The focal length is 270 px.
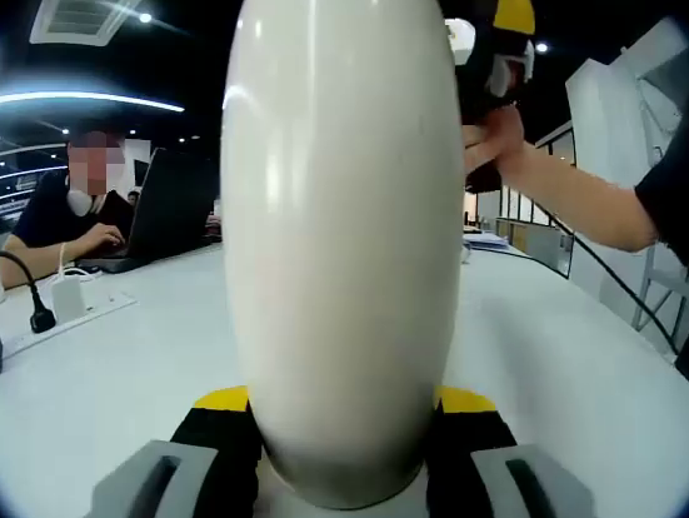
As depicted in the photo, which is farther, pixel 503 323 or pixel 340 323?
pixel 503 323

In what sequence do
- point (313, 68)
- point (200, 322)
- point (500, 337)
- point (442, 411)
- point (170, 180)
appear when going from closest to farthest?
point (313, 68)
point (442, 411)
point (500, 337)
point (200, 322)
point (170, 180)

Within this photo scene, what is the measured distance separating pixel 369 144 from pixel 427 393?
2.42 inches

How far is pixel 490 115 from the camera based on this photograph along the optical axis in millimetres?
150

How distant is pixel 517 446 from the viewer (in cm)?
5.2

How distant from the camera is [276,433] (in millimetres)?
63

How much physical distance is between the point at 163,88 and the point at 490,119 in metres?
4.429

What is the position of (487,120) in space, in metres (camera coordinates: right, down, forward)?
(0.102, -0.101, 0.151)

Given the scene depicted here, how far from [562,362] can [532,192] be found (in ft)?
0.502

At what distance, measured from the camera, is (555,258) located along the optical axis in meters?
2.643

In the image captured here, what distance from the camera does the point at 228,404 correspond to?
8.3cm

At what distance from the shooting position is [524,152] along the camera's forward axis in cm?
17.7

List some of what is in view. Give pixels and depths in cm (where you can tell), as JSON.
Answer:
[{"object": "white table", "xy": [105, 380]}, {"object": "laptop", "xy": [161, 212], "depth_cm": 45.3}, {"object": "black cable", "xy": [41, 318]}, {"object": "white water cup", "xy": [343, 230]}]

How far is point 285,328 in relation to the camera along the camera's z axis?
0.051m

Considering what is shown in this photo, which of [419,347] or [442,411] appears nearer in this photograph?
[419,347]

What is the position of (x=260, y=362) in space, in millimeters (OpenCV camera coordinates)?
(-20, 24, 57)

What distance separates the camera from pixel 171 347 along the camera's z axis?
0.521 feet

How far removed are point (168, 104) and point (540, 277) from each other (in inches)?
192.25
